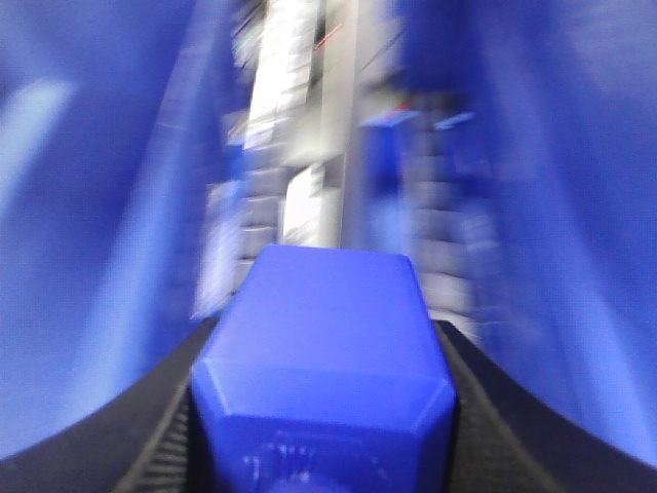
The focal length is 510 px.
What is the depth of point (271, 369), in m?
0.085
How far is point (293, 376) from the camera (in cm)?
8.3
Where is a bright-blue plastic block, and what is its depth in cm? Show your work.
Pixel: (322, 387)
Opposite edges: (194, 369), (448, 369)
Size in the image = 448 - 194 = 254 px
Physical size ≈ 4.3 cm
Depth = focal length × physical size / size in the image = 510 × 4.3 / 254 = 8.6 cm
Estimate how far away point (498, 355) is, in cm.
35.0
